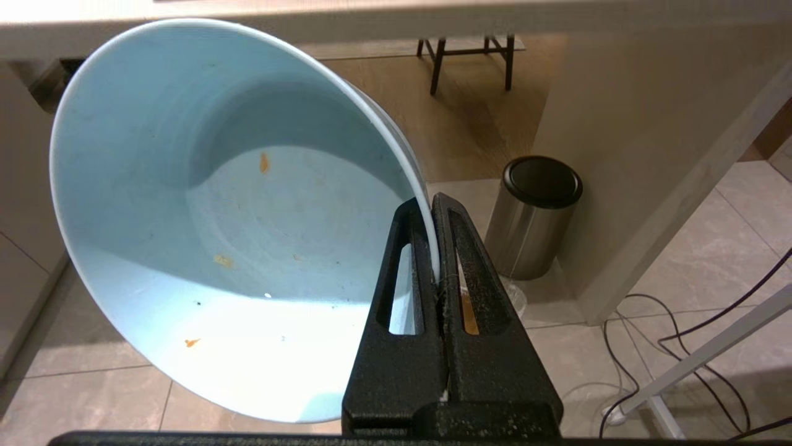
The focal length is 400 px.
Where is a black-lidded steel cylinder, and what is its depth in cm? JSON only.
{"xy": [540, 192], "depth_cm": 101.5}
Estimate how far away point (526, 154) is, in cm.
164.9
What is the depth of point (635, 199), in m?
0.871
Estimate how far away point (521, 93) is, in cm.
198.1
